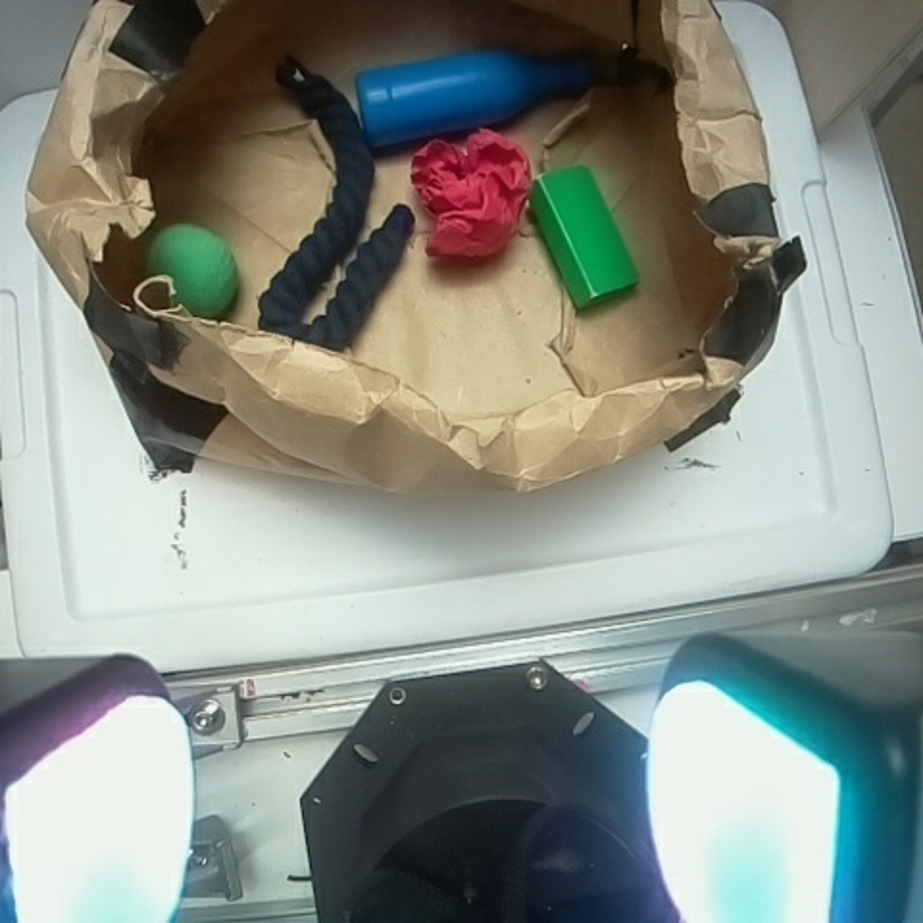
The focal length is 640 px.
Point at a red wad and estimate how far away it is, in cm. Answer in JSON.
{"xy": [470, 193], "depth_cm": 26.1}
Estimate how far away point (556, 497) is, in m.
0.292
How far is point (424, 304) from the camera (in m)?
0.300
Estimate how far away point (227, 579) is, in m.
0.291
